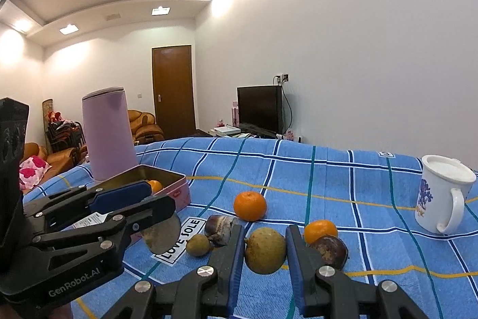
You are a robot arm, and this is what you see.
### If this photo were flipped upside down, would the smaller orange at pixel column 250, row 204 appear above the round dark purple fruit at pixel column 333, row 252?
no

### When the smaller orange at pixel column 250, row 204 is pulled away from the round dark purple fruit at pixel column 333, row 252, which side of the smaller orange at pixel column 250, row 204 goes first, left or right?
left

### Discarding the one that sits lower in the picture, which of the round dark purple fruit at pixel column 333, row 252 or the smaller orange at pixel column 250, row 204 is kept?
the smaller orange

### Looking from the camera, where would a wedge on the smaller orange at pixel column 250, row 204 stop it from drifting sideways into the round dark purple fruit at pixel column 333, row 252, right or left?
right

